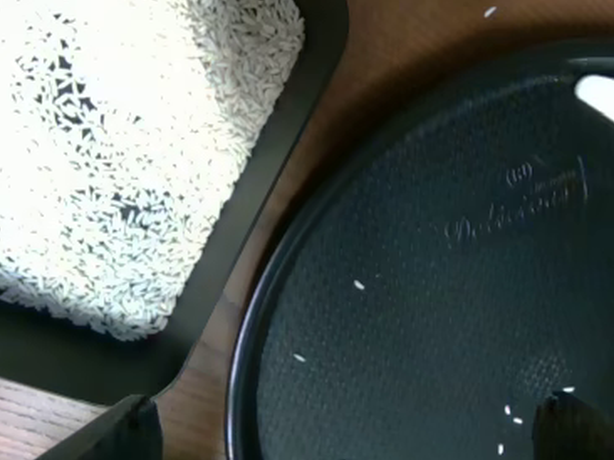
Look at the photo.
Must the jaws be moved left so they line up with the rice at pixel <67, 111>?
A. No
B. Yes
B
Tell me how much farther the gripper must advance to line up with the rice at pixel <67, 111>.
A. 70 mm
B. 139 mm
B
